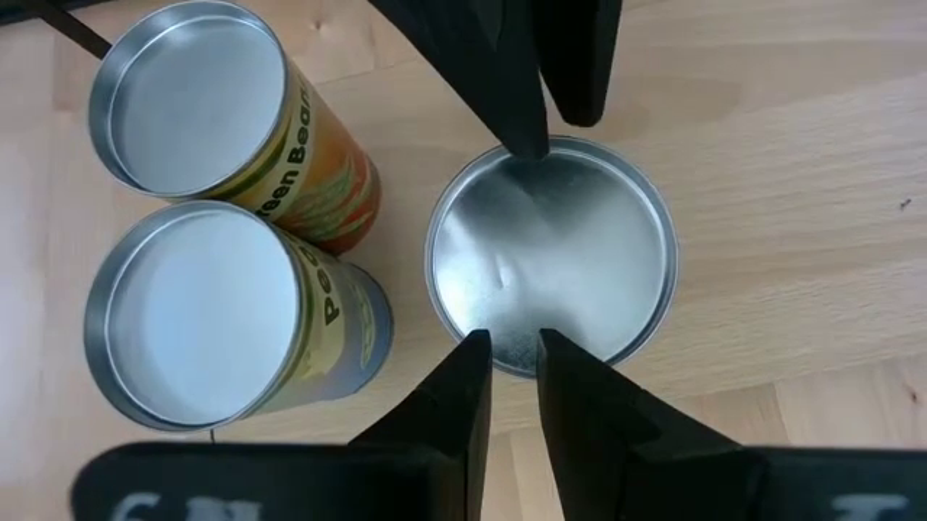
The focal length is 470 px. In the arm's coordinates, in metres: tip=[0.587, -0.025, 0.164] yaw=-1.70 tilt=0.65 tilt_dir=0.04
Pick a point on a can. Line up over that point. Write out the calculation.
Can: at (552, 253)
Spot straight below the gripper: (513, 354)
Gap right in the image ≈ 0.011 m
Gap up in the image ≈ 0.027 m
Image right, in the arm's axes = (cos(yaw), sin(yaw)) = (cos(-1.70), sin(-1.70)) = (-0.129, -0.992)
Image up, in the arm's axes = (-sin(yaw), cos(yaw)) = (0.992, -0.129)
Move = gap right × image right + gap up × image up = 0.011 × (-0.129, -0.992) + 0.027 × (0.992, -0.129) = (0.025, -0.014) m
Goal = tip + move = (0.587, -0.025) + (0.025, -0.014) = (0.612, -0.039) m
Length of the move = √(0.025² + (-0.014)²) = 0.029 m
Lined up before moving (within 0.02 m)? 0.029 ≥ 0.02, so no
